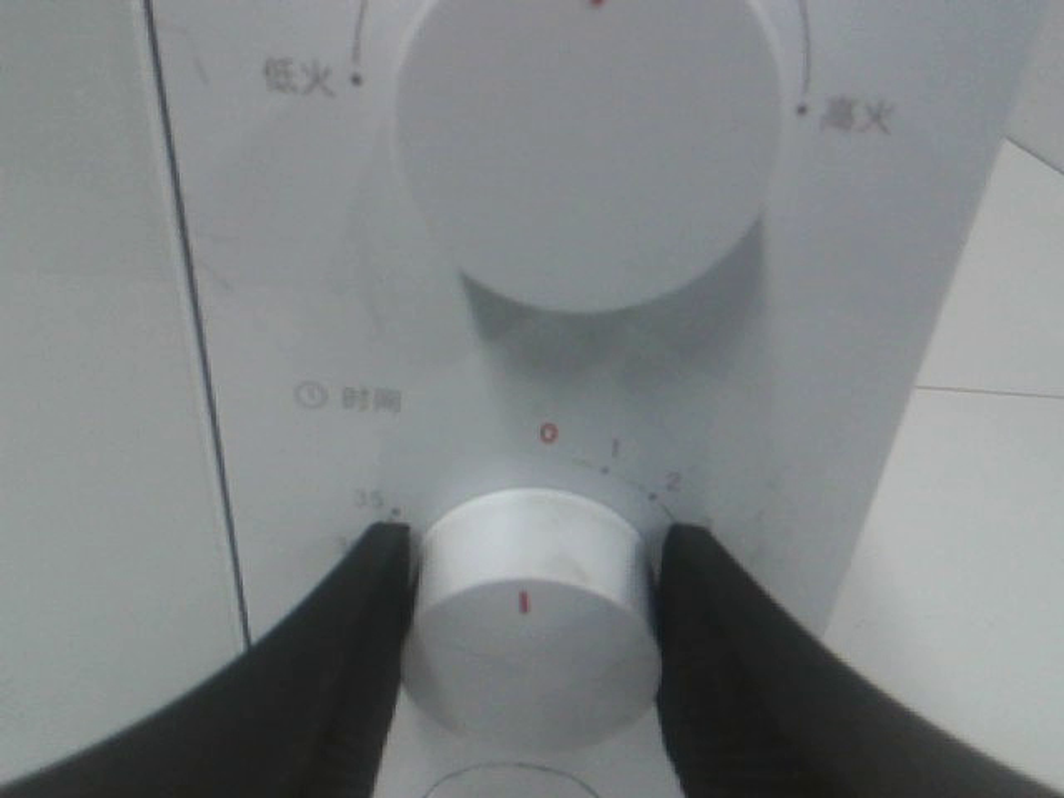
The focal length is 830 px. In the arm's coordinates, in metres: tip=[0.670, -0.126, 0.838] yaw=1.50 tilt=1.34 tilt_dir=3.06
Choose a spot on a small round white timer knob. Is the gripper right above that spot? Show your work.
Small round white timer knob: pixel (524, 624)
Spot straight below the gripper: (567, 648)
Gap right in the image ≈ -0.007 m
Gap up in the image ≈ -0.003 m
Image right, in the arm's axes = (cos(yaw), sin(yaw)) = (cos(1.50), sin(1.50)) = (0.071, 0.997)
Image up, in the arm's axes = (-sin(yaw), cos(yaw)) = (-0.997, 0.071)
Move = gap right · image right + gap up · image up = -0.007 · (0.071, 0.997) + (-0.003) · (-0.997, 0.071) = (0.002, -0.007) m
Goal = tip + move = (0.670, -0.126) + (0.002, -0.007) = (0.672, -0.133) m
Length of the move = √(0.002² + (-0.007)²) = 0.007 m
Lined up (within 0.02 m)? 0.007 < 0.02, so yes
